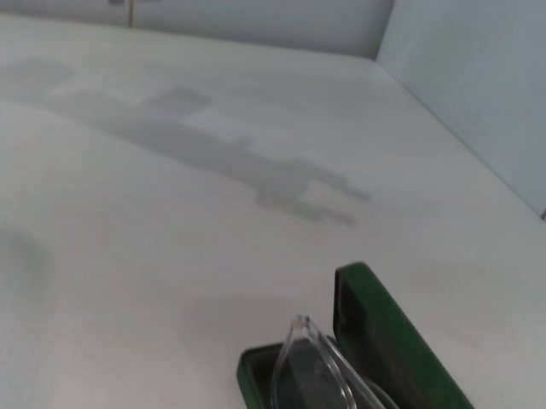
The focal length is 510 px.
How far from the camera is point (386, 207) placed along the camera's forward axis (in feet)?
1.57

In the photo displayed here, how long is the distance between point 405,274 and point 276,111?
26.4cm

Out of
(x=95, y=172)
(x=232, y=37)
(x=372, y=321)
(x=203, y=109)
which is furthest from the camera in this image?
(x=232, y=37)

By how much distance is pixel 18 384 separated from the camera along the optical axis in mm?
270

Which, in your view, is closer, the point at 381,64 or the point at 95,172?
the point at 95,172

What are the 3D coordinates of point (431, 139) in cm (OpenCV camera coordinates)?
(18.2, -8.0, 61.8)

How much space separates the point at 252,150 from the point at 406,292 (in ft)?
0.68

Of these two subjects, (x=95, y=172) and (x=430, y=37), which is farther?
(x=430, y=37)

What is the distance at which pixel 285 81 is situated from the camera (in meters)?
0.66

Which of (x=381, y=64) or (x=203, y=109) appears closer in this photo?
(x=203, y=109)

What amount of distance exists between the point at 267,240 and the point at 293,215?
0.04 m

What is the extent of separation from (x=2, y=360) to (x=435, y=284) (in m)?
0.30

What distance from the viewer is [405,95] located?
71.2 centimetres

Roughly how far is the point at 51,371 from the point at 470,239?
0.35 m

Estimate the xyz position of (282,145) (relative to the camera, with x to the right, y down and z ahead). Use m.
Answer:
(0.004, -0.063, 0.531)

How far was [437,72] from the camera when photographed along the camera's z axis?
0.67 m

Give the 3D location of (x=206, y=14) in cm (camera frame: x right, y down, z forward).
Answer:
(-9.6, -25.3, 68.7)

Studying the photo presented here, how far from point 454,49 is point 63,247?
508mm

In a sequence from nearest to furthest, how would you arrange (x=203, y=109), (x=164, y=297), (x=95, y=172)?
(x=164, y=297) → (x=95, y=172) → (x=203, y=109)

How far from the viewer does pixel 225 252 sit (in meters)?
0.38

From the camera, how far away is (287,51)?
2.425 feet

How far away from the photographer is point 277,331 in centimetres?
33.6

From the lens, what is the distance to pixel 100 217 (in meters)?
0.38
